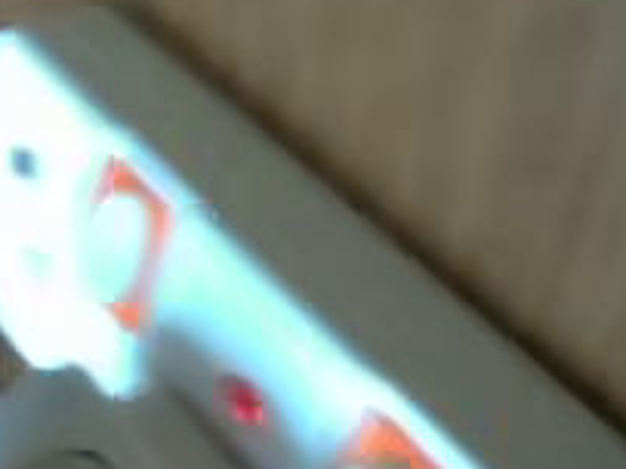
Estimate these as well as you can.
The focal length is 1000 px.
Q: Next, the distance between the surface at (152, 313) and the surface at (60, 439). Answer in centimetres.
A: 2.4
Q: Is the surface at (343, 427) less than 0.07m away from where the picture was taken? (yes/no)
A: No.
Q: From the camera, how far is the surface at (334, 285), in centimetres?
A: 12.5
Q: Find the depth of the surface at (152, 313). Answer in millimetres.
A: 142
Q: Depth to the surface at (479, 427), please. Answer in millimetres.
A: 109
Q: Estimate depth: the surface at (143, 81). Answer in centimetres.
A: 15.5
